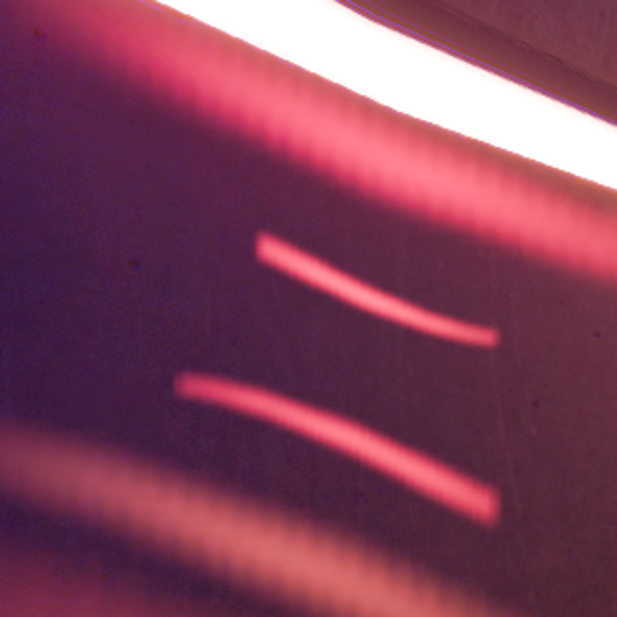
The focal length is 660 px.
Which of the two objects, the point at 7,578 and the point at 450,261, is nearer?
the point at 7,578

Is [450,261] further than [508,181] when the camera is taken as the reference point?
No

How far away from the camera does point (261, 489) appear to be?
126 inches

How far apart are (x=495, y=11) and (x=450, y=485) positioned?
3447mm

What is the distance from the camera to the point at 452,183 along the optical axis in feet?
15.2

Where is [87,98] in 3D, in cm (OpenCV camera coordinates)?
(-103, -98, 333)

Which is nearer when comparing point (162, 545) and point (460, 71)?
point (162, 545)

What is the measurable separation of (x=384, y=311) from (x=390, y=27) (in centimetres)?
240

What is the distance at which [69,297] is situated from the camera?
2981 mm

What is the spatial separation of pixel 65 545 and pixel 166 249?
1422 millimetres

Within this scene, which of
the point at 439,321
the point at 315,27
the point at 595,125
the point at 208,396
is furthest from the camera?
the point at 595,125

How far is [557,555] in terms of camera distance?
160 inches

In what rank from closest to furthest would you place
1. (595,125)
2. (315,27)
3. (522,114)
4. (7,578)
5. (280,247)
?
(7,578) → (280,247) → (315,27) → (522,114) → (595,125)

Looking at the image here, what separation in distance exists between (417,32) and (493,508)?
3.53 meters

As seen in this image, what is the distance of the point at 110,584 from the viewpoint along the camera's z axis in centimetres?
269

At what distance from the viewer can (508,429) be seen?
13.8 ft

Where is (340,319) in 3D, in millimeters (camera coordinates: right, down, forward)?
(199, 79, 3797)

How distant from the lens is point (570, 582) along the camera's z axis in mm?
4055

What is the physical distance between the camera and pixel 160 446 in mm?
2988

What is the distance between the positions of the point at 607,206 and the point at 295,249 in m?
3.12

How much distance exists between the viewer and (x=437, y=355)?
162 inches

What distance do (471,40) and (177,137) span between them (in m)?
2.74

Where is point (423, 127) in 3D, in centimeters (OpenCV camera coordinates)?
(81, -123, 461)
